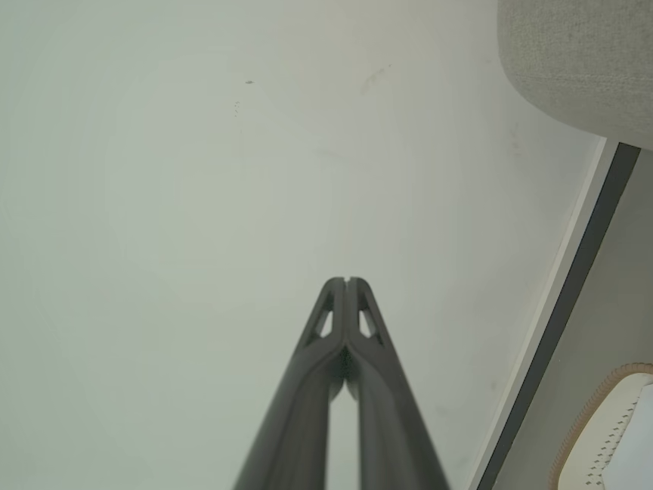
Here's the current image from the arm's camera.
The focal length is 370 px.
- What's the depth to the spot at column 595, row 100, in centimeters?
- 24.6cm.
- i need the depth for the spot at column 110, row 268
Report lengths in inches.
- 24.0in.
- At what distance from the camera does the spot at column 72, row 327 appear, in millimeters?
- 654mm.
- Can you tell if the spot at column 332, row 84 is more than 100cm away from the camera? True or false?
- False.
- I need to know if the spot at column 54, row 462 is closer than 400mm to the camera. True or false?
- False.
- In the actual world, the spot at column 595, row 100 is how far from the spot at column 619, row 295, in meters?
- 0.460m.
